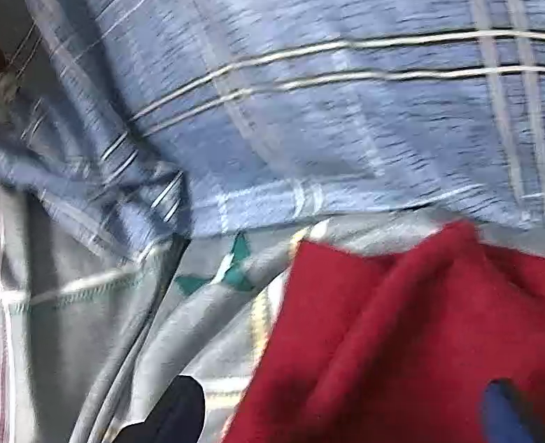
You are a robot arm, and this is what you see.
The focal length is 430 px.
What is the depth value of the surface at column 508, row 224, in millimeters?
202 millimeters
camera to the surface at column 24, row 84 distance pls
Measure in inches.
14.4 inches
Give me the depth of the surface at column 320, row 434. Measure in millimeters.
149 millimeters
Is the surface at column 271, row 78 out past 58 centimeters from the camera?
No
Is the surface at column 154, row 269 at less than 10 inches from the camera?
No
